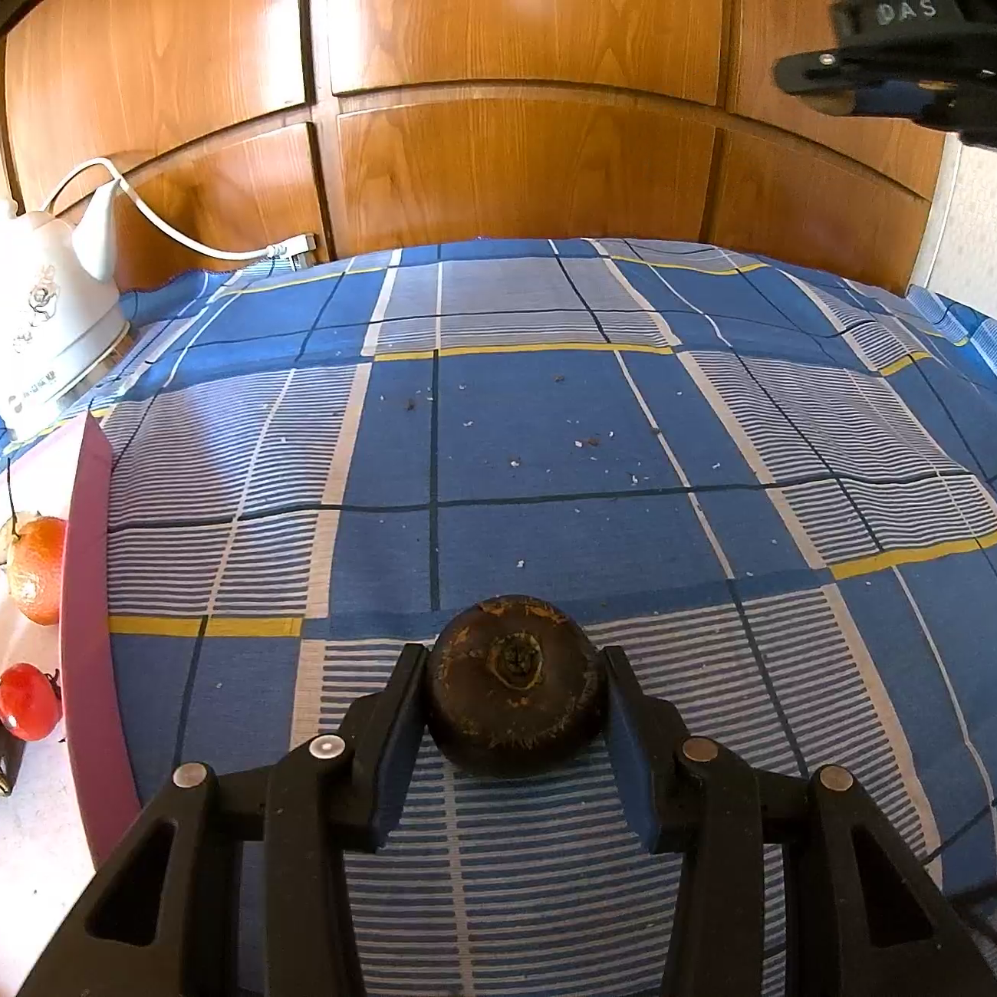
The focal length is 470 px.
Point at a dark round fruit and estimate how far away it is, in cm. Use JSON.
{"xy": [516, 701], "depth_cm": 9.5}
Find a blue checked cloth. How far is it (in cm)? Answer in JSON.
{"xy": [840, 514], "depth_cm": 16.2}
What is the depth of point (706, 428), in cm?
19.6
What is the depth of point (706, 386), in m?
0.218
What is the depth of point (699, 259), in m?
0.356
